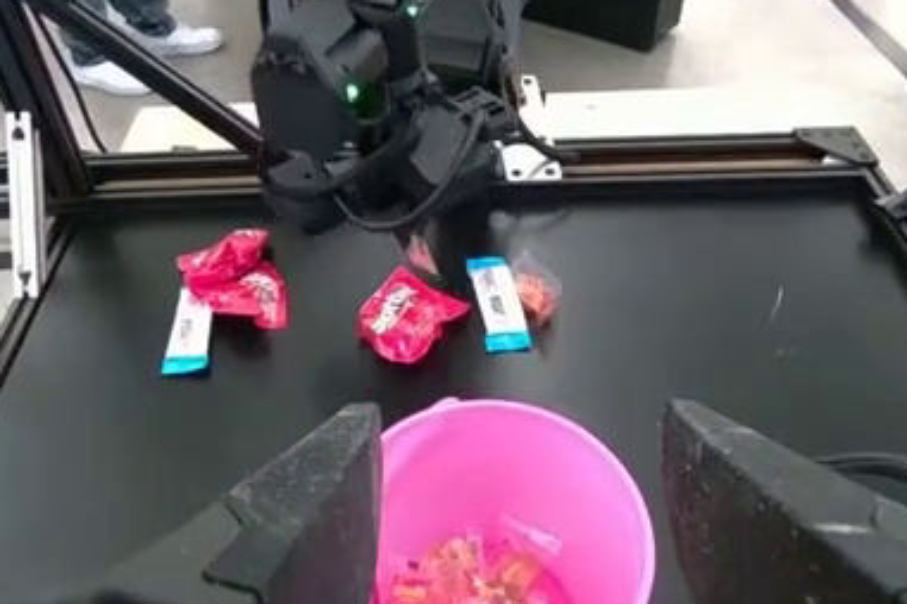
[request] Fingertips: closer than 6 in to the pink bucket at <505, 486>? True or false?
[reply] false
